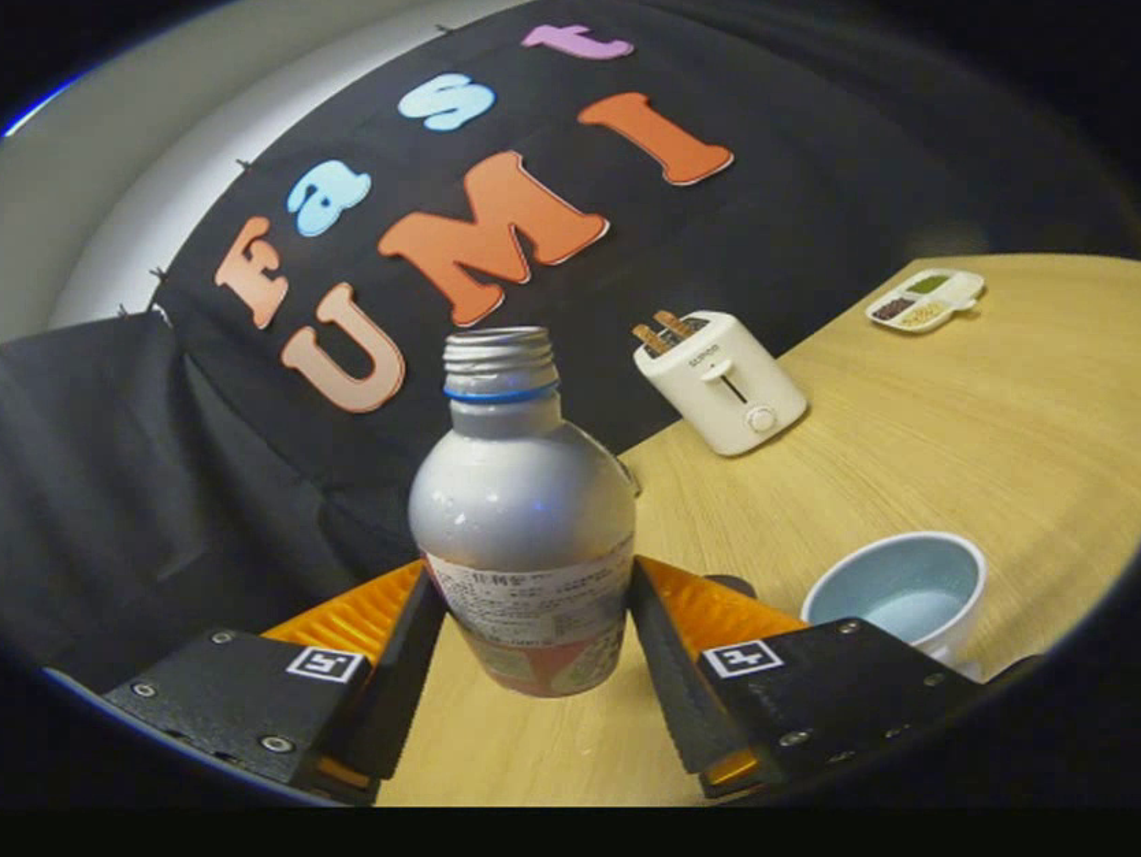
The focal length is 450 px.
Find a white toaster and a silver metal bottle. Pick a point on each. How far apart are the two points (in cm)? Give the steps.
White toaster: at (723, 379), depth ≈ 41.4 cm
Silver metal bottle: at (521, 519), depth ≈ 10.0 cm
Difference in the image plane ≈ 21.5 cm
Depth difference = 41.4 − 10.0 = 31.4 cm
Straight-line distance = √(difference in the image plane² + depth difference²) = √(21.5² + 31.4²) = 38.1 cm
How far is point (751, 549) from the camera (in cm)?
29.2
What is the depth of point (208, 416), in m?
0.930
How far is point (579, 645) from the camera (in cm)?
11.6
